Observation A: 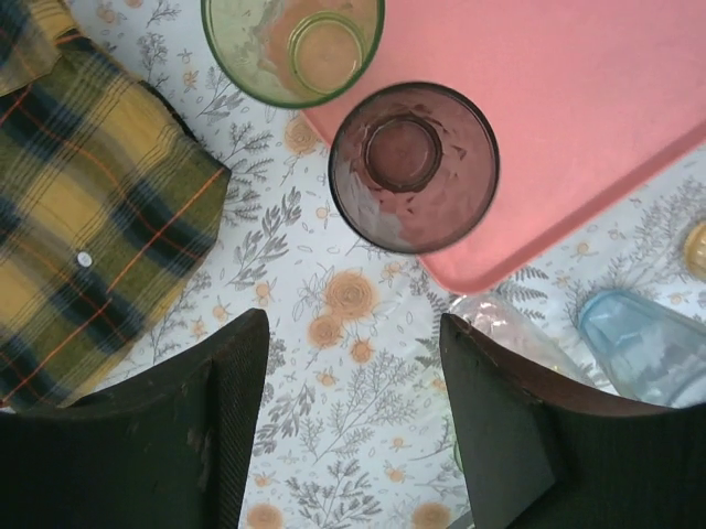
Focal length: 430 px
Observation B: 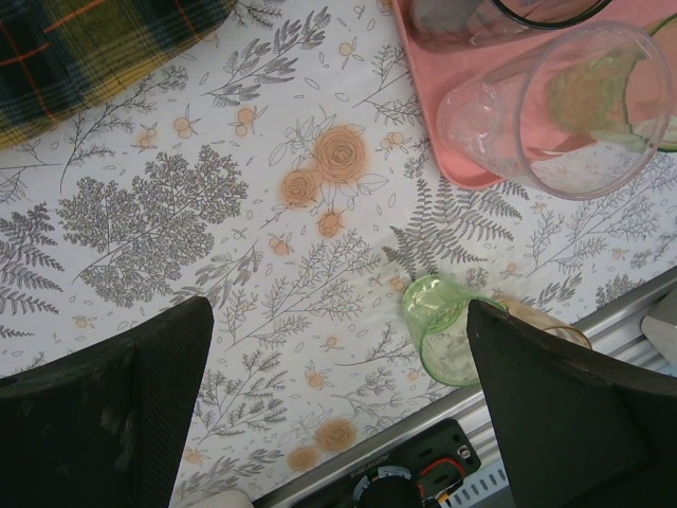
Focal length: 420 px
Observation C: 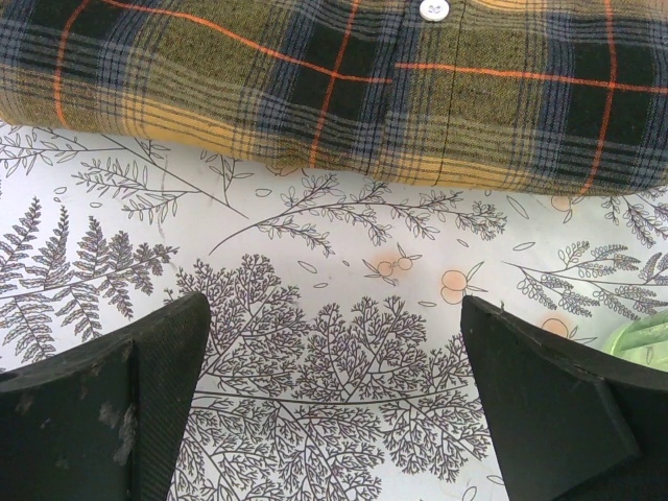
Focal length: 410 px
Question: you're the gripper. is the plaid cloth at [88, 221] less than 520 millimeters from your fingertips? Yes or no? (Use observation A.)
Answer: yes

